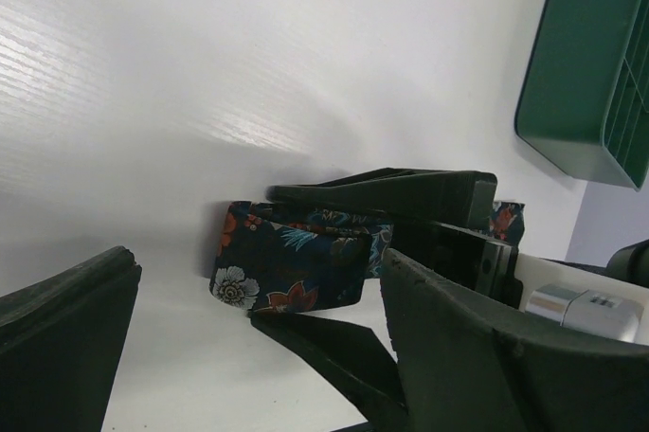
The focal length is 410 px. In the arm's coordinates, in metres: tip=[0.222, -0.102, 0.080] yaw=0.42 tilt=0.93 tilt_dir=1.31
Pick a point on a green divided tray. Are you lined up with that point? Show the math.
Green divided tray: at (589, 114)
Going straight down, the gripper lands at: (167, 218)
Gap right in the picture ≈ 0.416 m
Gap up in the picture ≈ 0.053 m
Picture right, in the arm's axes = (cos(yaw), sin(yaw)) = (cos(0.42), sin(0.42)) = (0.913, 0.408)
Picture up, in the arm's axes = (-sin(yaw), cos(yaw)) = (-0.408, 0.913)
Move = gap right · picture right + gap up · picture up = 0.416 · (0.913, 0.408) + 0.053 · (-0.408, 0.913) = (0.358, 0.218) m
Goal = tip + move = (0.222, -0.102) + (0.358, 0.218) = (0.580, 0.116) m
Distance to move = √(0.358² + 0.218²) = 0.419 m
Lined up (within 0.02 m)? 0.419 ≥ 0.02, so no
